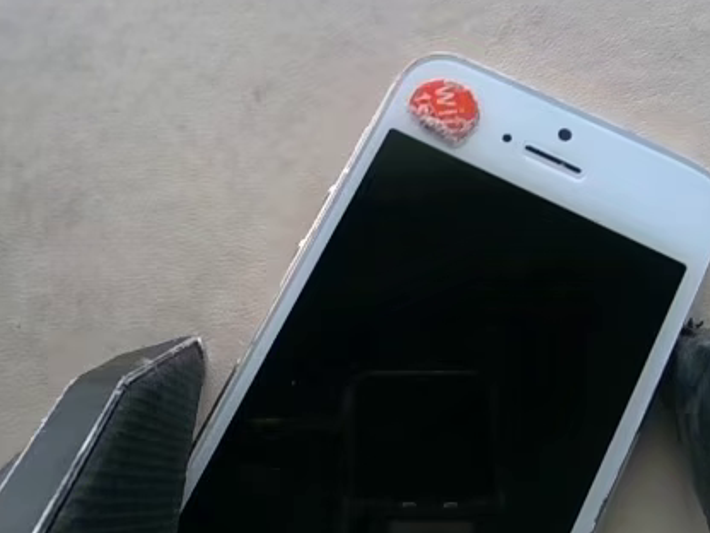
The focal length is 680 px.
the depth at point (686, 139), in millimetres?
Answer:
approximately 114 millimetres
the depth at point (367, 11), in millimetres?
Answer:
approximately 123 millimetres
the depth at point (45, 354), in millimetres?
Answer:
approximately 109 millimetres
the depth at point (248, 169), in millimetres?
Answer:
approximately 117 millimetres
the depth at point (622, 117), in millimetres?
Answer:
approximately 116 millimetres
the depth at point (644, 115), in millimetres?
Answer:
approximately 116 millimetres
